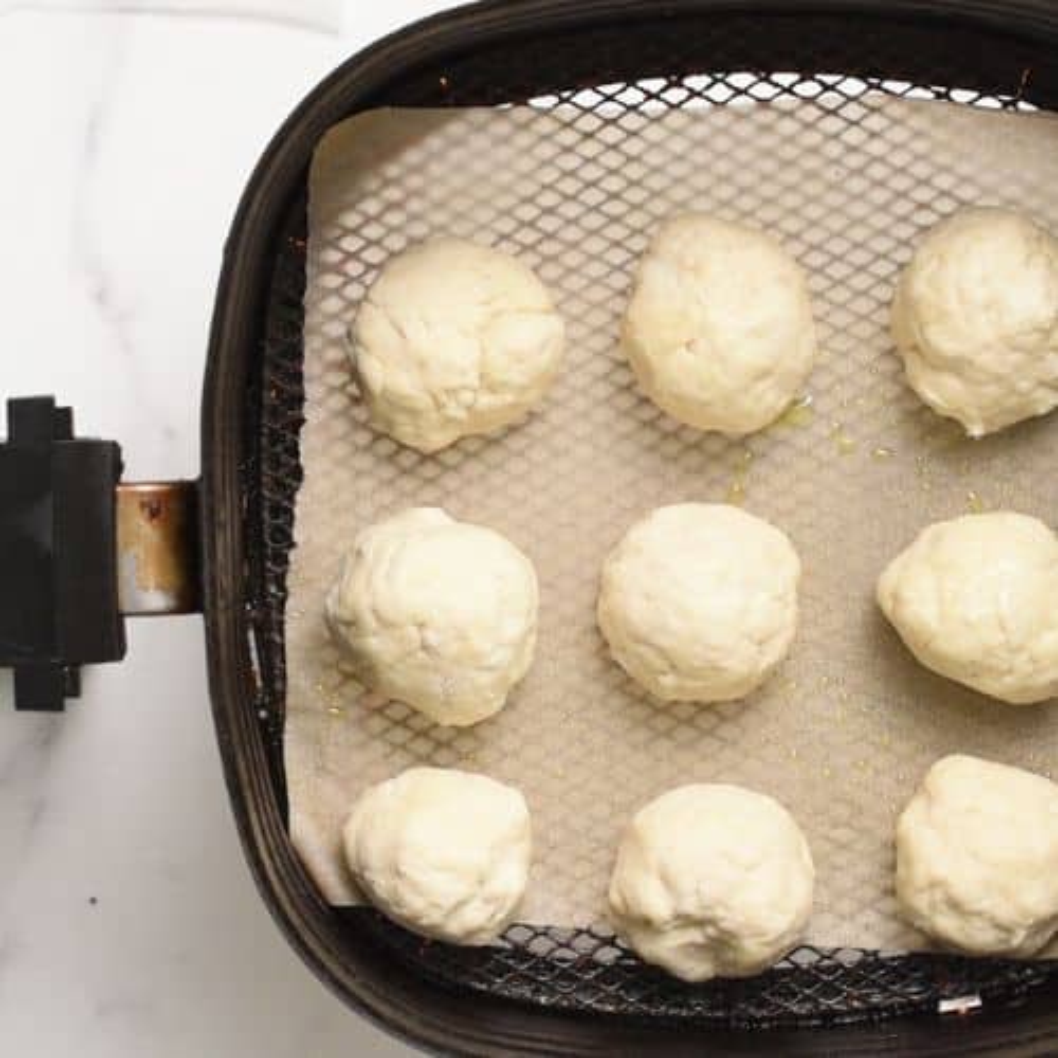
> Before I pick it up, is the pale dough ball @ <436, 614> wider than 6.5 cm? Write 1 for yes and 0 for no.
0
